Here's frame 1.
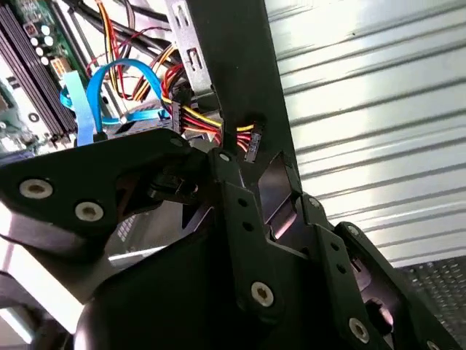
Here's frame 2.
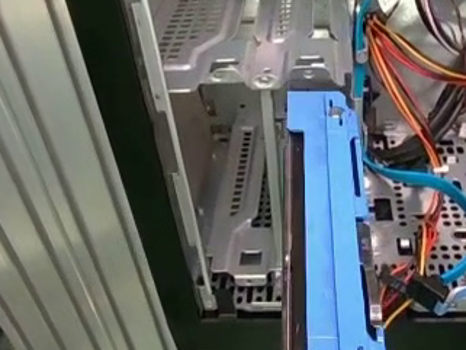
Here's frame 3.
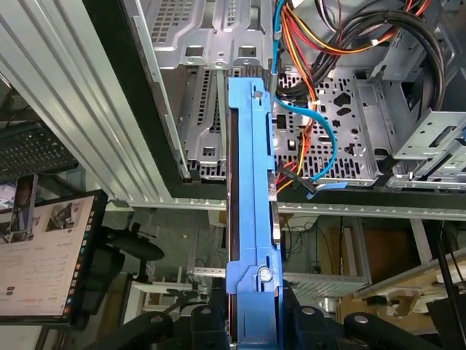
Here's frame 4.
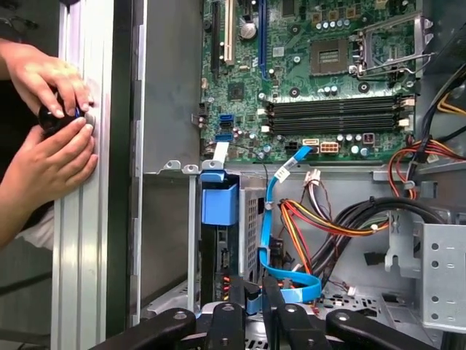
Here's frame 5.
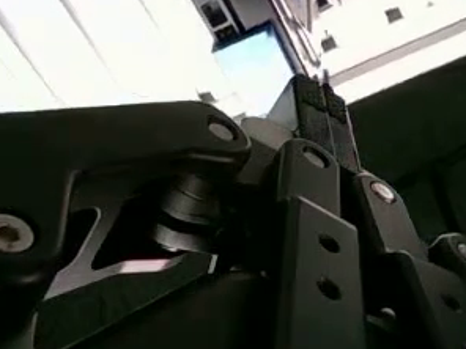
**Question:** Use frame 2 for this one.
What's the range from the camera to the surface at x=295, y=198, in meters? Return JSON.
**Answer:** {"answer_m": 0.168}

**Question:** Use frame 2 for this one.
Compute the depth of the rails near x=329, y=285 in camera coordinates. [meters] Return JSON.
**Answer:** {"answer_m": 0.145}

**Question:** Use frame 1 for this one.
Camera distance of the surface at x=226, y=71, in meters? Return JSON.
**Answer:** {"answer_m": 0.152}

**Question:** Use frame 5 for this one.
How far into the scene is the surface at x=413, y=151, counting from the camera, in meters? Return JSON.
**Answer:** {"answer_m": 1.348}

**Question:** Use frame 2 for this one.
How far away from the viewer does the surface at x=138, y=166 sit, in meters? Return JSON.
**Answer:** {"answer_m": 0.251}

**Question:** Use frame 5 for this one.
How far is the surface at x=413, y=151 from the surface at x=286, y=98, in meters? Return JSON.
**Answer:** {"answer_m": 1.248}

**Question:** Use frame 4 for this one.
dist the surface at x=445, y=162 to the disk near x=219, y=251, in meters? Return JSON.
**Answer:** {"answer_m": 0.216}

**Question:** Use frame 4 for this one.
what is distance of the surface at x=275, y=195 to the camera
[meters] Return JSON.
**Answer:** {"answer_m": 0.350}

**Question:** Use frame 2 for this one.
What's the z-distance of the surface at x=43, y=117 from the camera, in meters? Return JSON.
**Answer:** {"answer_m": 0.464}

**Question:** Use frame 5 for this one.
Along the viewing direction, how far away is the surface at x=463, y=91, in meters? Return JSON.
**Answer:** {"answer_m": 1.257}

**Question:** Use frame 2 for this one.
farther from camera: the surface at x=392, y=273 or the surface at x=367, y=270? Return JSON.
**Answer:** {"answer": "surface at x=392, y=273"}

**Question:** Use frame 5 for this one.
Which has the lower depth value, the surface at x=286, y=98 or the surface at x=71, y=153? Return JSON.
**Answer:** {"answer": "surface at x=71, y=153"}

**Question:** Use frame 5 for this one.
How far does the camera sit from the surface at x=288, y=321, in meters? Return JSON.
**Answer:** {"answer_m": 0.075}

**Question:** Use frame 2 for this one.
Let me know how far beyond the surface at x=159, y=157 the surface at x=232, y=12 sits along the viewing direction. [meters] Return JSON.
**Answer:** {"answer_m": 0.046}

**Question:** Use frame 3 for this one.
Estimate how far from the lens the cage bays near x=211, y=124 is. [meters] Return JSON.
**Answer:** {"answer_m": 0.311}

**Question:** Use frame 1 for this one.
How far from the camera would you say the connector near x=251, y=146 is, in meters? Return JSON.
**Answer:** {"answer_m": 0.159}

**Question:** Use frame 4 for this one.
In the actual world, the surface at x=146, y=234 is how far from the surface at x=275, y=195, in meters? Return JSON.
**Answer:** {"answer_m": 0.158}

